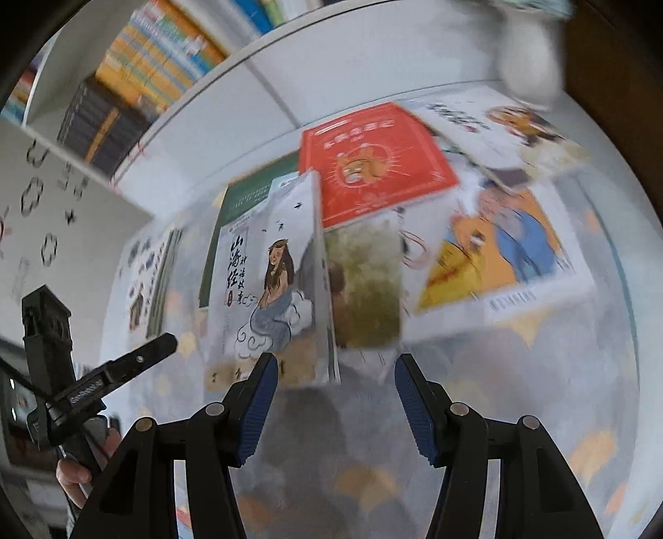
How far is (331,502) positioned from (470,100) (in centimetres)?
48.1

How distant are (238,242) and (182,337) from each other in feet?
0.525

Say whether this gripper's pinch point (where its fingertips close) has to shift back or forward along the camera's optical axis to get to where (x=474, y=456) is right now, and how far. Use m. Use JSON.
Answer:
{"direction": "back", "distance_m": 0.079}

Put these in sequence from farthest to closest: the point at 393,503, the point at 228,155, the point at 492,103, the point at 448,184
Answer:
the point at 228,155, the point at 492,103, the point at 448,184, the point at 393,503

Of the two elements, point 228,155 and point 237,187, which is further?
point 228,155

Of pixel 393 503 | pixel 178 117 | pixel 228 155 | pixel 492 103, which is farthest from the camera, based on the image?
pixel 228 155

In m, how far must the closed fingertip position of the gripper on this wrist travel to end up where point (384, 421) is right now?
0.083

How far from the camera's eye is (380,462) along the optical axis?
162 mm

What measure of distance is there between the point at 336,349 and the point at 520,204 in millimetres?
195

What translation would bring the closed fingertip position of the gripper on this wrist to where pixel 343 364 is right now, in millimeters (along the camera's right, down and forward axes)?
(7, 21, 71)

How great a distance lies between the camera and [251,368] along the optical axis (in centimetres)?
20.9

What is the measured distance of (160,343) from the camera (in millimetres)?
170

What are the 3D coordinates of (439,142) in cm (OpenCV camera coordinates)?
(11.0, -15.5, 21.5)

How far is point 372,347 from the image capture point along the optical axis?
17.4cm

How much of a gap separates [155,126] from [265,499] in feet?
2.006

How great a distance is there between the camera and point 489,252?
165 mm

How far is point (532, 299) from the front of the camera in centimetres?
14.1

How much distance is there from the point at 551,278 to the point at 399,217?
0.136 m

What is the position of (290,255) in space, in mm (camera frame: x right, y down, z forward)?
(-39, -34, 231)

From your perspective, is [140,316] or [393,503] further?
[140,316]

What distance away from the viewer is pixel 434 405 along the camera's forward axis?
0.075 m

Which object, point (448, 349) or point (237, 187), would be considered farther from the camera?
point (237, 187)

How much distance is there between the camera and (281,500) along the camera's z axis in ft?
0.593

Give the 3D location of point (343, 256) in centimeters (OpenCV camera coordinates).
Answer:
(0.9, -3.1, 21.4)

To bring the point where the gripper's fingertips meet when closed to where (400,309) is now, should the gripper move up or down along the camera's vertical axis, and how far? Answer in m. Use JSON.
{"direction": "up", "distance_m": 0.025}

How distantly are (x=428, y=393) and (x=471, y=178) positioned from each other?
0.198 meters

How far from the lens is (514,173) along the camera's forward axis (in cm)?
16.9
